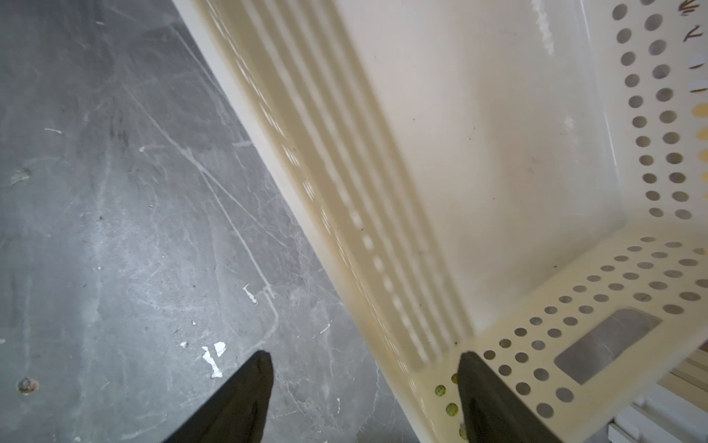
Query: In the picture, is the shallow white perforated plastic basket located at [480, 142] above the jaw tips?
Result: yes
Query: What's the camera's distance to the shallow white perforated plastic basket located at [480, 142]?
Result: 18.8 cm
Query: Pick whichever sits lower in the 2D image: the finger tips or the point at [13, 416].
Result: the point at [13, 416]
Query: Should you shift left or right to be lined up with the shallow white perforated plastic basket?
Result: right
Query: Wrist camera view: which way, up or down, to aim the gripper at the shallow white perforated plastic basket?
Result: up
